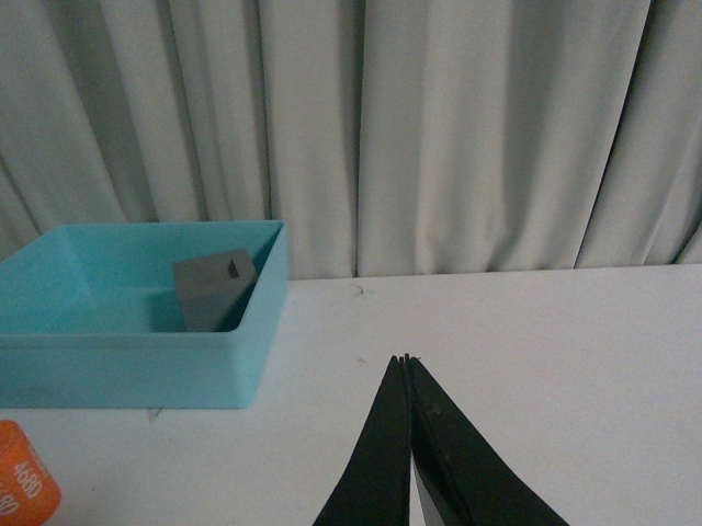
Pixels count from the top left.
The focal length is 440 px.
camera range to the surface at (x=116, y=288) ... 24.7 inches
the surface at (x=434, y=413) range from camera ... 3.1 inches
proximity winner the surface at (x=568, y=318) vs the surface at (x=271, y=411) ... the surface at (x=271, y=411)
